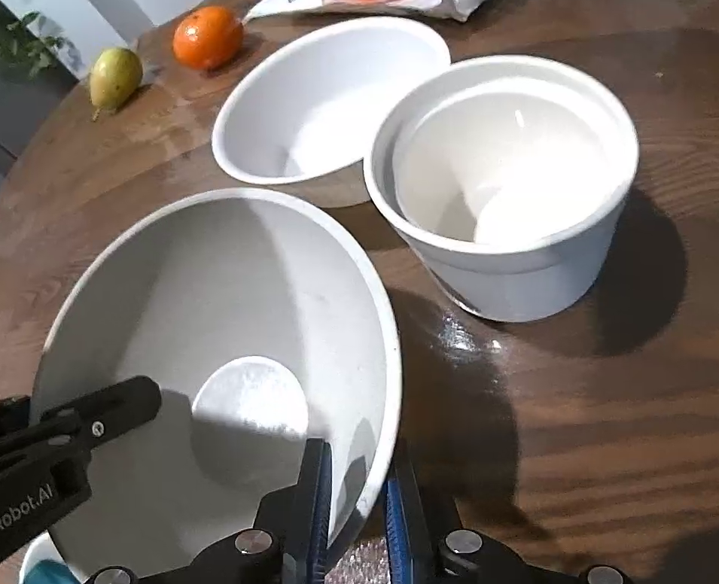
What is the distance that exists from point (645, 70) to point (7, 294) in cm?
51.5

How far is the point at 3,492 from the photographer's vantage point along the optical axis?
76 millimetres

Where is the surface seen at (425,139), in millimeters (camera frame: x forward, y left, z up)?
(159, -23, 55)

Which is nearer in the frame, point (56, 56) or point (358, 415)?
point (358, 415)

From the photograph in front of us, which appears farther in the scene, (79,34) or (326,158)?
(79,34)

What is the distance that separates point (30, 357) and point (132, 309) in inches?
7.26

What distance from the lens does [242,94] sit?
0.737 feet

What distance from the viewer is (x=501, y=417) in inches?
6.00

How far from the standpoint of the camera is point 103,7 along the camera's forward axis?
1.016 meters

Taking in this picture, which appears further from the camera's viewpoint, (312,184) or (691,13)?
(691,13)

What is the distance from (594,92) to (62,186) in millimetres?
449

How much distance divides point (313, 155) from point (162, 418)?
0.154 meters

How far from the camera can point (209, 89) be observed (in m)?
0.343

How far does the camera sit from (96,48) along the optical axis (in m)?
1.105

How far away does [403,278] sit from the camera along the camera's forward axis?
193mm

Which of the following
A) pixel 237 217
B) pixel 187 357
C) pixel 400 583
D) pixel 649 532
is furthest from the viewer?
pixel 187 357

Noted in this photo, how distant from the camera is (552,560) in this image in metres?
0.123

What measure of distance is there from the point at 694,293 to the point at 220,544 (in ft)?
0.579

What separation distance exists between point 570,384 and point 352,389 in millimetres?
77

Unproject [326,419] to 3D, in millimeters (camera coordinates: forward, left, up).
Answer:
(163, 12, -46)

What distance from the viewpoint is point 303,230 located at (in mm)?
151

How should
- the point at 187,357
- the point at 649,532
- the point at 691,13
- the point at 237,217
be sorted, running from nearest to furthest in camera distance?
the point at 649,532 → the point at 237,217 → the point at 187,357 → the point at 691,13

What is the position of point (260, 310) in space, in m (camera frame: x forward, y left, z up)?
(0.179, 0.039, -0.007)
